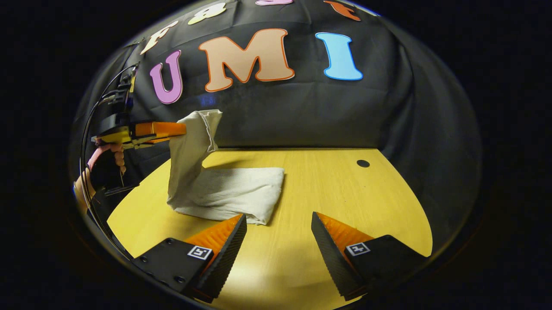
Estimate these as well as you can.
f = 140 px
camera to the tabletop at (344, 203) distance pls 13.0 inches.
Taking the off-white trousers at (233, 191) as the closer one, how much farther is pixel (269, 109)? 6.3 inches.
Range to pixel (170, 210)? 13.1 inches.
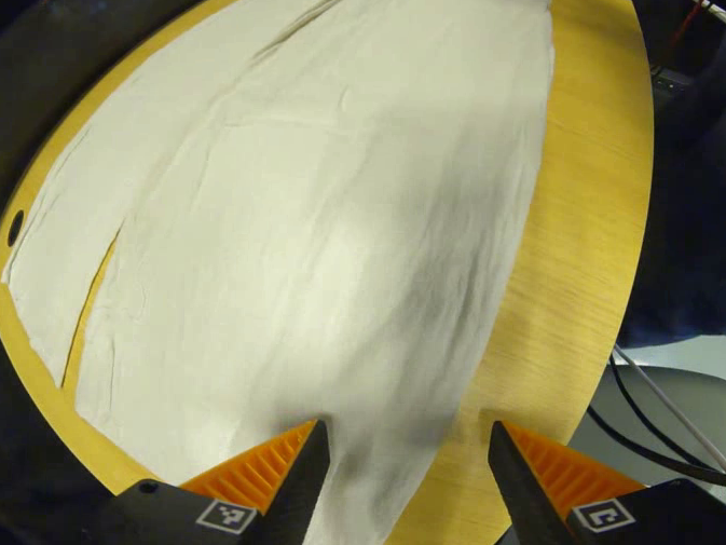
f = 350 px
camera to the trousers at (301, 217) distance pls 6.9 inches.
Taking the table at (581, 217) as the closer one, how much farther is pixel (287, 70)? 2.6 inches.
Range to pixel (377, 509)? 5.3 inches.
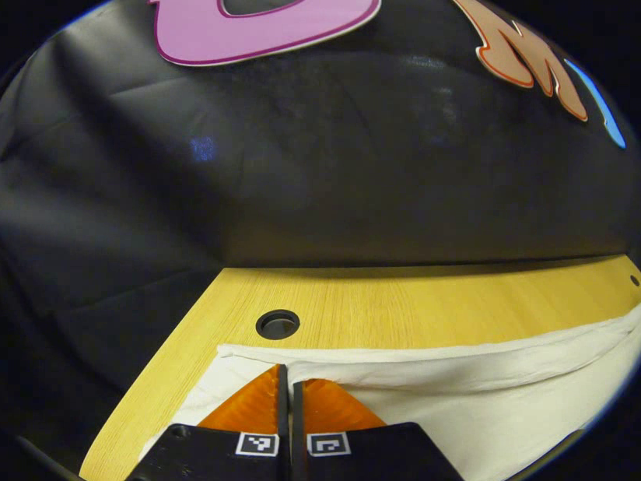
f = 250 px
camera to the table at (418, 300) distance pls 11.1 inches.
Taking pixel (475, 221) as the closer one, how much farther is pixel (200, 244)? 2.6 inches.
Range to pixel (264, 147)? 9.8 inches.
